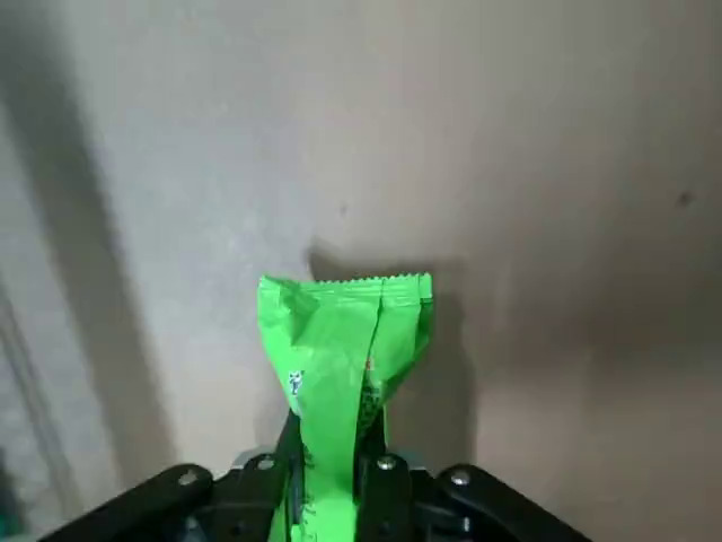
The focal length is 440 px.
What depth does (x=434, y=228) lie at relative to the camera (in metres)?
0.15

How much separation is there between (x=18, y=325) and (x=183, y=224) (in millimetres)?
128

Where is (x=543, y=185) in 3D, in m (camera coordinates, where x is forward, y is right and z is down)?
(0.132, 0.055, -0.026)

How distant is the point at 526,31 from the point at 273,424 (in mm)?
176

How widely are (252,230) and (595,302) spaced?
0.12 meters

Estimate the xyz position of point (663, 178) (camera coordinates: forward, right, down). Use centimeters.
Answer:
(12.3, 8.5, -2.7)

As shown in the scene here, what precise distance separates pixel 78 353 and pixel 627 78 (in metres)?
0.26

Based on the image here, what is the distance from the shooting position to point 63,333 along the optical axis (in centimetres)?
21.8

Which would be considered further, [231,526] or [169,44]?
[169,44]

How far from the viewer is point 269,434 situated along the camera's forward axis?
0.20 meters

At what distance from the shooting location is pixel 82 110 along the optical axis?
172 millimetres

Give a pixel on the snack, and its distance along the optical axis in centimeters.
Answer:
(344, 338), 12.6 centimeters

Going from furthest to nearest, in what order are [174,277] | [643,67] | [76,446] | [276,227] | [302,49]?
1. [76,446]
2. [174,277]
3. [276,227]
4. [302,49]
5. [643,67]

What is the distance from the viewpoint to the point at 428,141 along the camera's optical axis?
13.8 cm

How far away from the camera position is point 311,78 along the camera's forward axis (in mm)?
143

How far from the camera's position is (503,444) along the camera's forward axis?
164 mm

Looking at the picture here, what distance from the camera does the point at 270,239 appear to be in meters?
0.17

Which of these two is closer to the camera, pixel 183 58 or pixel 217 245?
pixel 183 58
